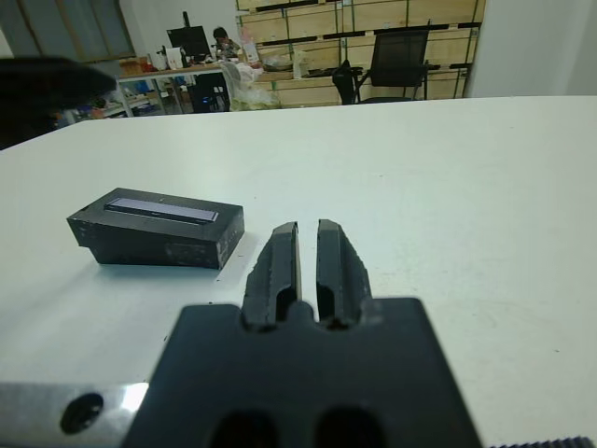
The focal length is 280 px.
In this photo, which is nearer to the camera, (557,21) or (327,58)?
(557,21)

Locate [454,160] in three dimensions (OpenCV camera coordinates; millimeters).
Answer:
(179, -97, 338)

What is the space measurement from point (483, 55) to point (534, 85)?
403 mm

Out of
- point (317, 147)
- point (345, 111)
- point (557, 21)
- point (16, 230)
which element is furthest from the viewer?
point (557, 21)

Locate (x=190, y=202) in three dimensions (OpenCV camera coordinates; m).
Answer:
(-0.098, -0.032, 0.233)

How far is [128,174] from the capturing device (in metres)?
0.399

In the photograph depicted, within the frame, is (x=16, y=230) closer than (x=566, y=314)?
No

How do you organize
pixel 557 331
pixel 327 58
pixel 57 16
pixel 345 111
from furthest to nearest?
pixel 57 16, pixel 327 58, pixel 345 111, pixel 557 331

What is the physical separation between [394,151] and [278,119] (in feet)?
1.019

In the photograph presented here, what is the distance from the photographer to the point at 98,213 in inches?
8.32

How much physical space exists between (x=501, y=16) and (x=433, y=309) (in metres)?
2.497

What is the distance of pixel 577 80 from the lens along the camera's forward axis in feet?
5.581

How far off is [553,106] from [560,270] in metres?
0.501

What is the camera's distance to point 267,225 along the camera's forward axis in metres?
0.254

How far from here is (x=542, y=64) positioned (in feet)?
5.795

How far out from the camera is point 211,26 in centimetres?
338.2

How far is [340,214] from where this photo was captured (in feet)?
0.854

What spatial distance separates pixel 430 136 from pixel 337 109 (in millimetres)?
264

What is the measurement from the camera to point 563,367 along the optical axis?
0.430 ft

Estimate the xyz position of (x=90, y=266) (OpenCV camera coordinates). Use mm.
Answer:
(-179, 22, 227)

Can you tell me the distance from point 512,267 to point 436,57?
2.513 metres

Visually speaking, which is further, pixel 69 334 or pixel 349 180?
pixel 349 180

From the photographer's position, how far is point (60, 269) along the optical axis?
227 millimetres
